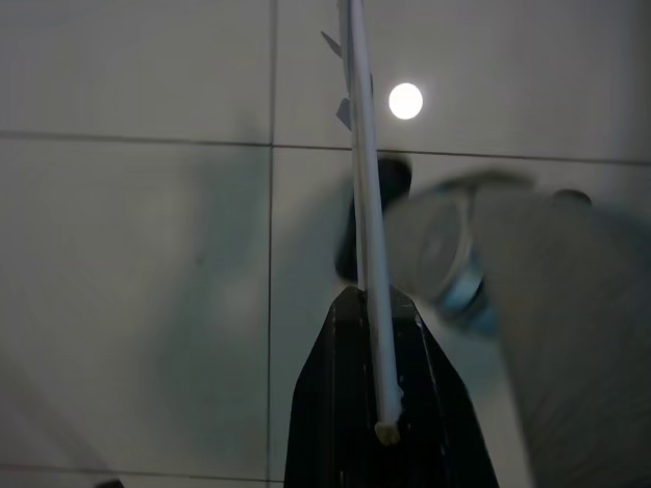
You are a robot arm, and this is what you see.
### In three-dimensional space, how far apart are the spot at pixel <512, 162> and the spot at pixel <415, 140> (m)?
0.137

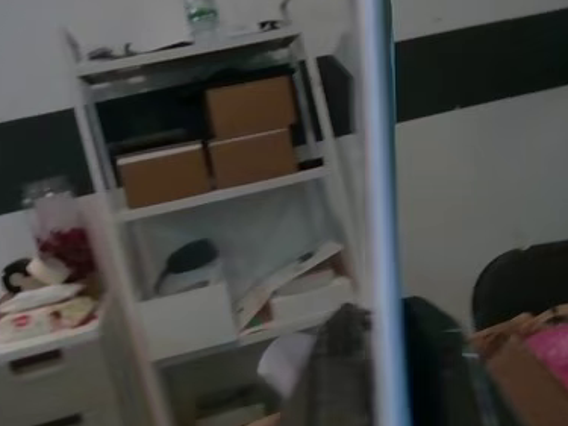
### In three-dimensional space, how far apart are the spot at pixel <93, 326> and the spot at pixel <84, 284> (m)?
0.180

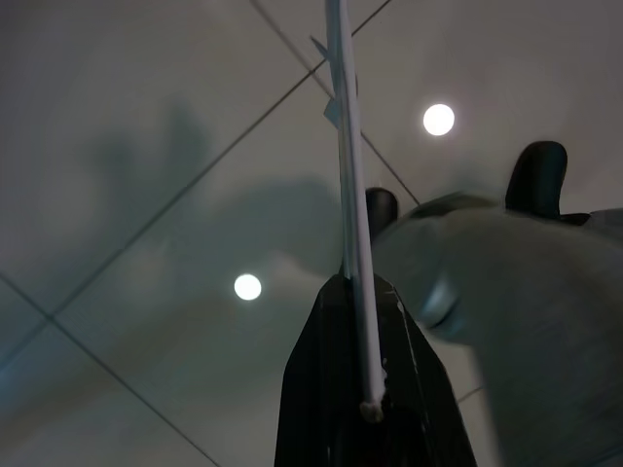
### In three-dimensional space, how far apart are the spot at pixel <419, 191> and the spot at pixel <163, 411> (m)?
0.606

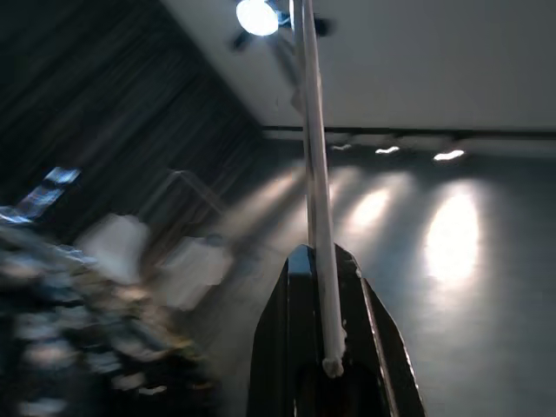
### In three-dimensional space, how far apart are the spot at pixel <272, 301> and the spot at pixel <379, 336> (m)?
0.024

